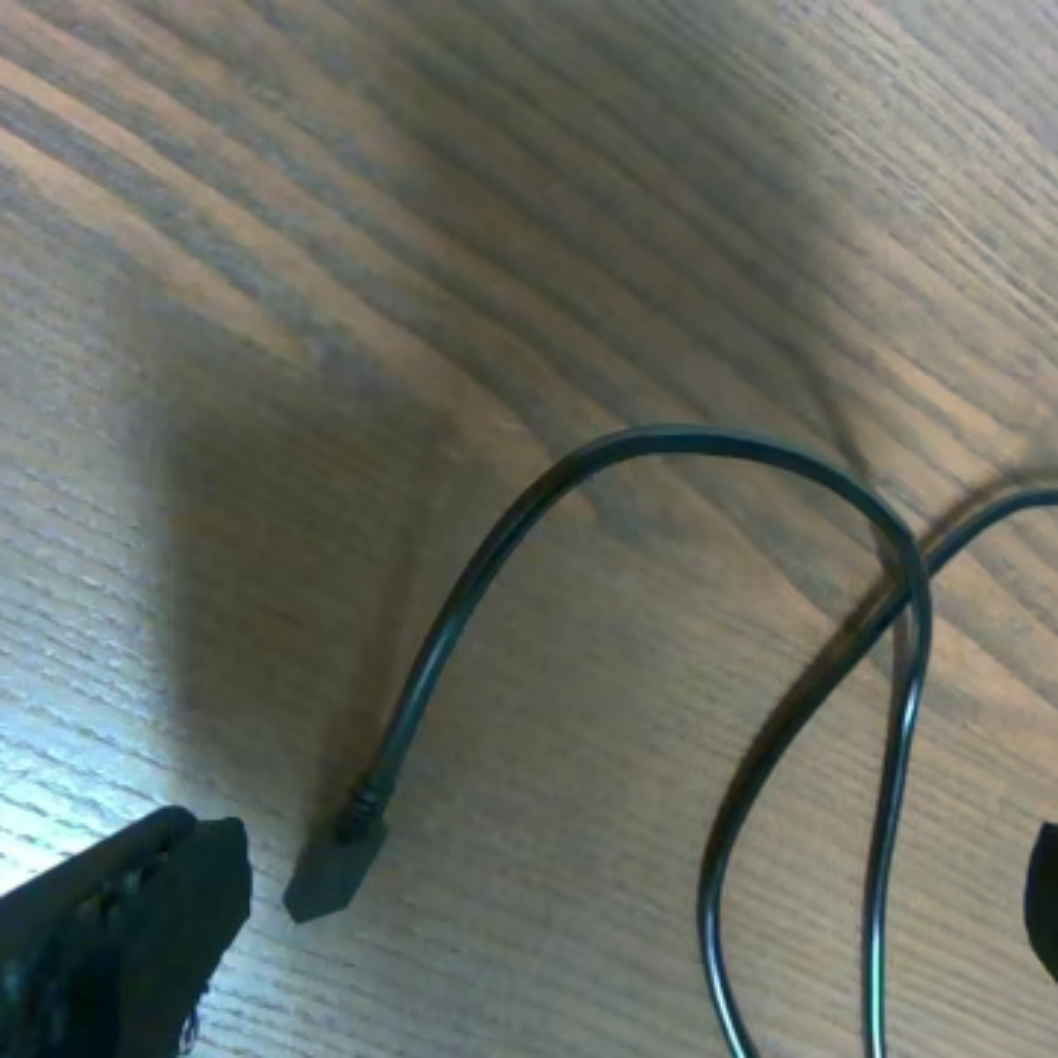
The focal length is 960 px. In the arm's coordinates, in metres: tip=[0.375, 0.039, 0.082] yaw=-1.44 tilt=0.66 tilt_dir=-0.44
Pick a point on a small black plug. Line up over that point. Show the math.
Small black plug: pixel (339, 850)
Spot straight below the gripper: (450, 744)
Error right in the picture ≈ -0.020 m
Error up in the picture ≈ -0.019 m
Picture right, in the arm's axes = (cos(yaw), sin(yaw)) = (cos(-1.44), sin(-1.44)) = (0.130, -0.991)
Picture up, in the arm's axes = (-sin(yaw), cos(yaw)) = (0.991, 0.130)
Move = error right × picture right + error up × picture up = -0.020 × (0.130, -0.991) + (-0.019) × (0.991, 0.130) = (-0.021, 0.017) m
New position = tip + move = (0.375, 0.039) + (-0.021, 0.017) = (0.354, 0.056) m
Distance to move = √((-0.021)² + 0.017²) = 0.027 m
Lined up already (within 0.02 m)? 0.027 ≥ 0.02, so no
